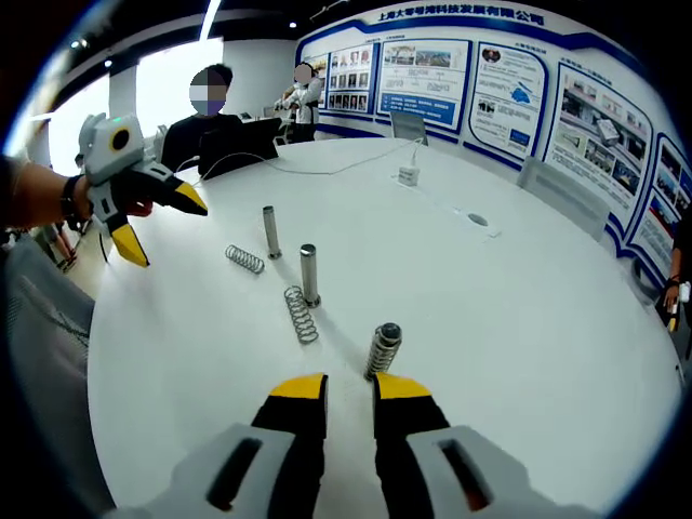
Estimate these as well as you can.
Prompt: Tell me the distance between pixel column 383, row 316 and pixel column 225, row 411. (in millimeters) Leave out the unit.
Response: 146

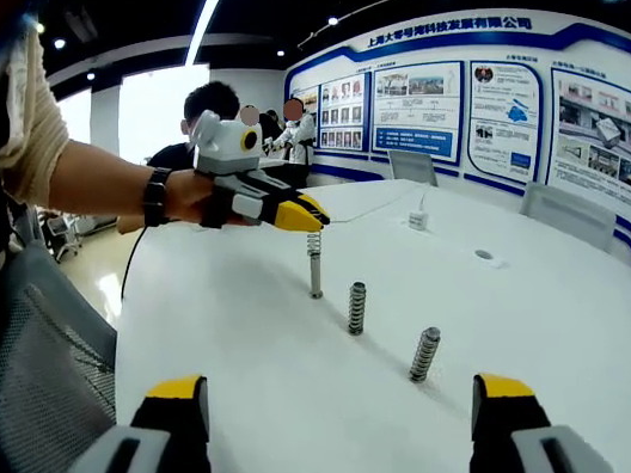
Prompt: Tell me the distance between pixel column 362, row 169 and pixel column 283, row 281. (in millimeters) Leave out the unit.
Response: 3019

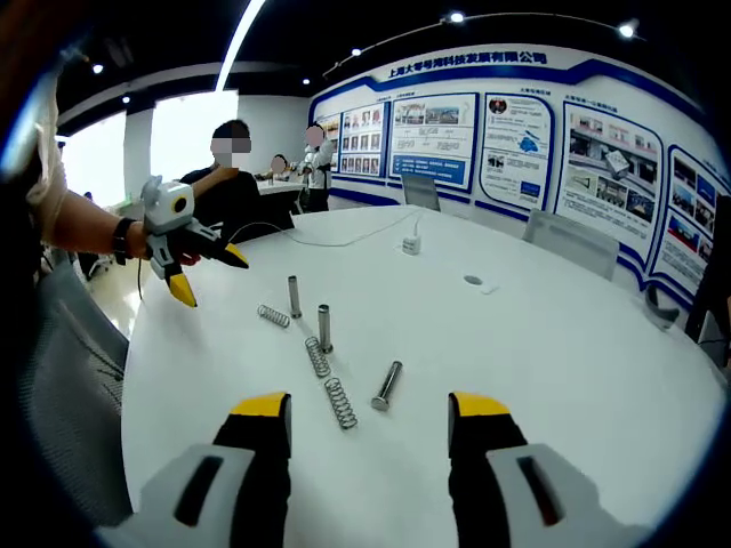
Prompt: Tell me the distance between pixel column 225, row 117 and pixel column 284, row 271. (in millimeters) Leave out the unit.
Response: 4514

